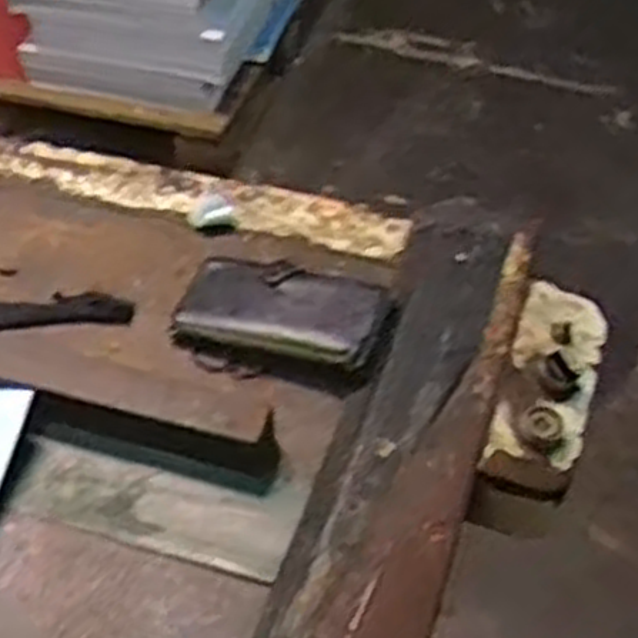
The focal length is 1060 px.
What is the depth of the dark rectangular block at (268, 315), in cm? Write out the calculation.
Edges: (184, 292), (383, 330)
True size: about 15.5 cm
Size in the image = sqrt((383 - 184)^2 + (330 - 292)^2) = 203 px
Distance = focal length * true size / size in the image = 1060 * 15.5 / 203 = 80.9 cm
